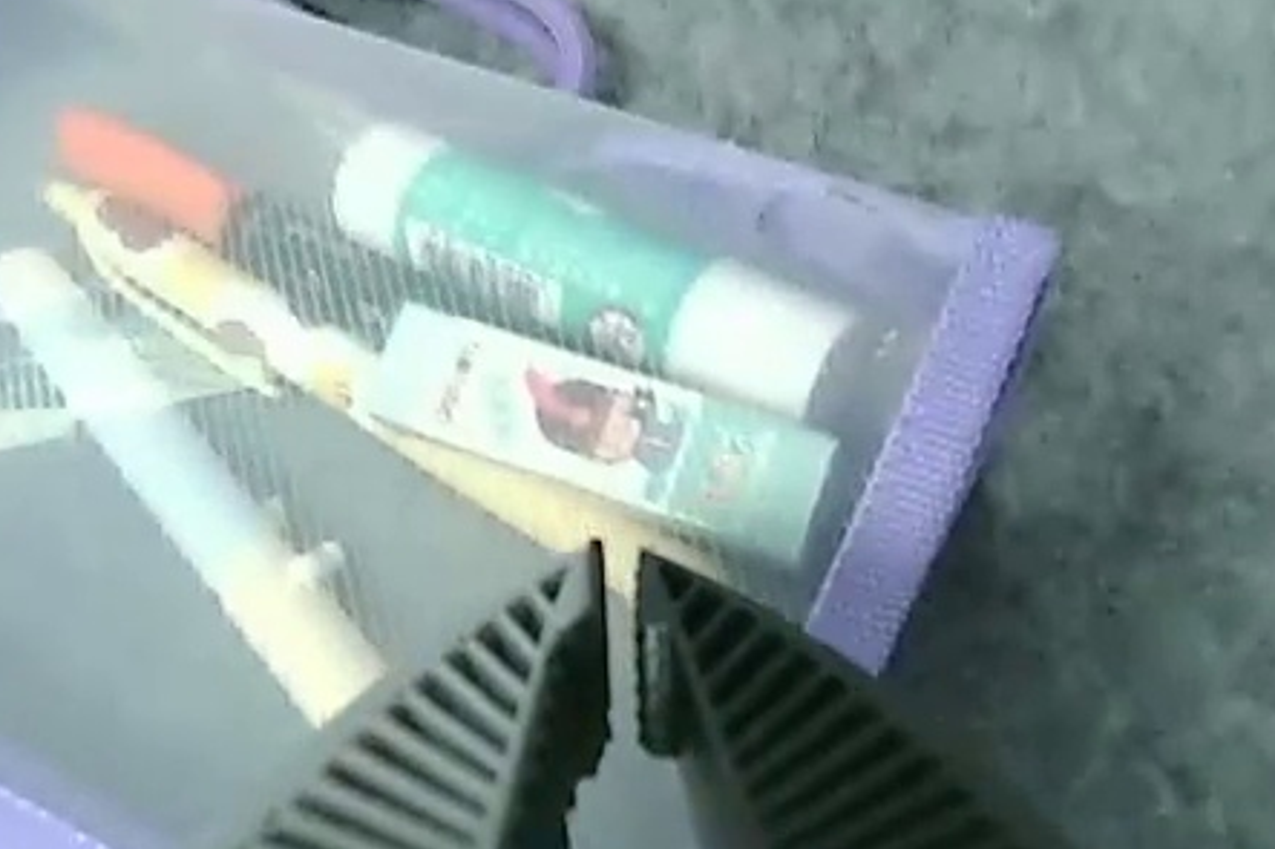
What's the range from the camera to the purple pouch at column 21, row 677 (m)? 0.182 metres
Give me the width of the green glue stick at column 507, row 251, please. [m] 0.019 metres
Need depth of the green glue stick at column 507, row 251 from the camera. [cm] 18.3 centimetres
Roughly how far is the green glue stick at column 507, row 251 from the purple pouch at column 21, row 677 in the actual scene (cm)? 9.0 centimetres
